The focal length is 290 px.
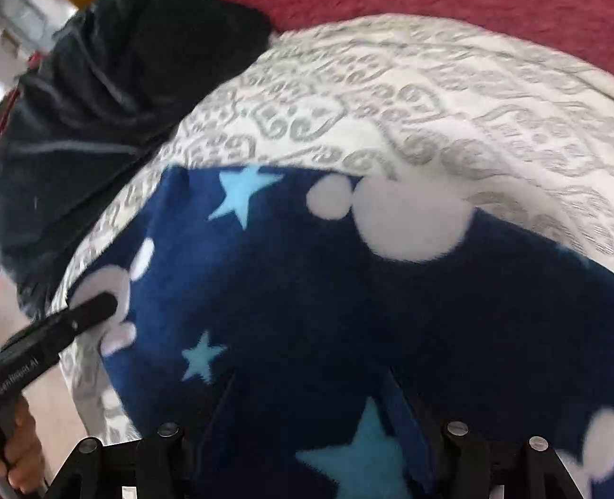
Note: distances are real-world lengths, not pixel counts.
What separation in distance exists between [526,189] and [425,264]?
0.102m

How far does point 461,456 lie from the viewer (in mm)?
53

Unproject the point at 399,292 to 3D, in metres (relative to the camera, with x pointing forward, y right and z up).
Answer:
(0.127, 0.042, -0.019)

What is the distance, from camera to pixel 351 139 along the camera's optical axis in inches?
8.63

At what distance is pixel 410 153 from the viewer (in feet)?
0.632

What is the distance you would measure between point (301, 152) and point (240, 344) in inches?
6.36

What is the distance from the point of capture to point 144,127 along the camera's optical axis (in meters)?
0.312

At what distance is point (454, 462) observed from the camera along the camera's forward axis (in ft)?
0.175

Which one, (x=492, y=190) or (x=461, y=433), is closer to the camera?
(x=461, y=433)

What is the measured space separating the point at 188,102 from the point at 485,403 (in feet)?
1.415

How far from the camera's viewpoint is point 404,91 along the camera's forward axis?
22.7cm

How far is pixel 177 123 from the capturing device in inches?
13.53

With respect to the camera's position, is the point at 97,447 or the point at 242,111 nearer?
the point at 97,447

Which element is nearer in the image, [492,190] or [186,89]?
[492,190]

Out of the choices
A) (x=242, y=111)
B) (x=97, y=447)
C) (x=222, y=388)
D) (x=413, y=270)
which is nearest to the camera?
(x=97, y=447)

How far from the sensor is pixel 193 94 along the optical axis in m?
0.341

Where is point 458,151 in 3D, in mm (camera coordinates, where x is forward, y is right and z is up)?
(180, 105, 73)

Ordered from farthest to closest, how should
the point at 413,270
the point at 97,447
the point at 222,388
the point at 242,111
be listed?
1. the point at 242,111
2. the point at 413,270
3. the point at 222,388
4. the point at 97,447

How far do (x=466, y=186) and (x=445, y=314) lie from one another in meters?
0.096

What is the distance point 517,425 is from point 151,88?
47.2cm

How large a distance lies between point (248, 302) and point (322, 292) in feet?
0.129

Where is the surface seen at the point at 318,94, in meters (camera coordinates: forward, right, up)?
(0.267, 0.010, 0.159)

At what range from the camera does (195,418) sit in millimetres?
76
